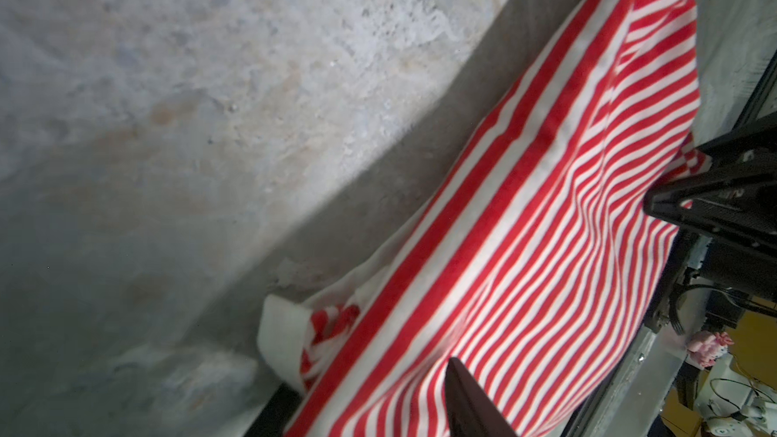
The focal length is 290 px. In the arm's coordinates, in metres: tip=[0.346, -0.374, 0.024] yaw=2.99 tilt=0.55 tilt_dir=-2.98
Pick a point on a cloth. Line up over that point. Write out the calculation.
Cloth: at (513, 280)
Going straight down, the gripper lands at: (380, 365)
Error right in the picture: about 0.063 m
Error up in the picture: about 0.011 m
Picture right, in the arm's axes = (cos(yaw), sin(yaw)) = (cos(2.99), sin(2.99)) = (-0.989, 0.151)
Picture up, in the arm's axes = (-sin(yaw), cos(yaw)) = (-0.151, -0.989)
Move = error right * picture right + error up * picture up = 0.063 * (-0.989, 0.151) + 0.011 * (-0.151, -0.989) = (-0.064, -0.001) m
New position = tip + move = (0.346, -0.374) + (-0.064, -0.001) = (0.282, -0.375) m
Distance to move = sqrt((-0.064)^2 + (-0.001)^2) = 0.064 m
Lined up before moving (within 0.02 m)? 0.064 >= 0.02, so no
